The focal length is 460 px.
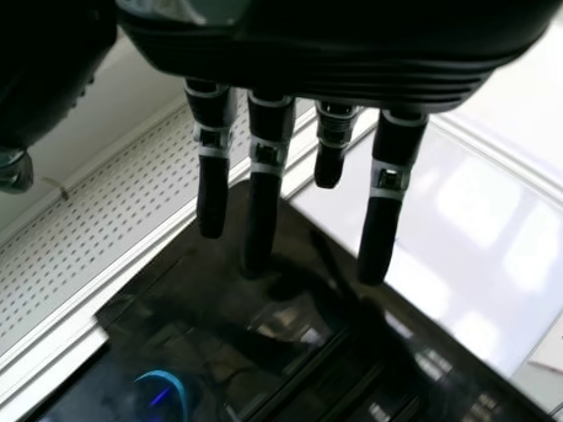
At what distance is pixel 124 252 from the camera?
64.7 cm

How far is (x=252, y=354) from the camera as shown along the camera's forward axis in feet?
0.546

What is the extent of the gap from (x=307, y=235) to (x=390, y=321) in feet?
0.164

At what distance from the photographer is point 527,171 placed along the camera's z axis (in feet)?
2.329

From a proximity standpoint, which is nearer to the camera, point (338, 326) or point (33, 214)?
point (338, 326)

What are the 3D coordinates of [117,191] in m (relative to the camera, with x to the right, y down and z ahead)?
(-0.264, -0.031, 0.716)

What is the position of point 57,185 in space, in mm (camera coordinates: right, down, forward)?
(-388, -44, 747)

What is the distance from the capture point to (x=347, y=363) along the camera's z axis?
0.153 m

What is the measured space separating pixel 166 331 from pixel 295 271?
60 mm

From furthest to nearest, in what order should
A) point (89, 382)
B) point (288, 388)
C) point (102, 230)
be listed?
point (102, 230)
point (89, 382)
point (288, 388)

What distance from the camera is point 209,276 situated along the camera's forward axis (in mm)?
192

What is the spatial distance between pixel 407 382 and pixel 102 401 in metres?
0.142

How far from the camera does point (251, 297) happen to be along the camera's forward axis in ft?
0.590

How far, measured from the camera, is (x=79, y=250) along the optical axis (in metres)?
0.667

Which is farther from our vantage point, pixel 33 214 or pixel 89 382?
pixel 33 214

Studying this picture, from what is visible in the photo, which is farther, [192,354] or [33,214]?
[33,214]

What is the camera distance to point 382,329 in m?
0.156

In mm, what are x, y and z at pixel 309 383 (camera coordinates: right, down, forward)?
(9, 60, 154)

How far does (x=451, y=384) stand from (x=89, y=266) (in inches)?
24.06

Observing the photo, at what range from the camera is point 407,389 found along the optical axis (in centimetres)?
14.2

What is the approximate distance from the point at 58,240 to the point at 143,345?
579 millimetres

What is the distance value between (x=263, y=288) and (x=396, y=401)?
6.8 centimetres

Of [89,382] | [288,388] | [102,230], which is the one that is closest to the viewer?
[288,388]
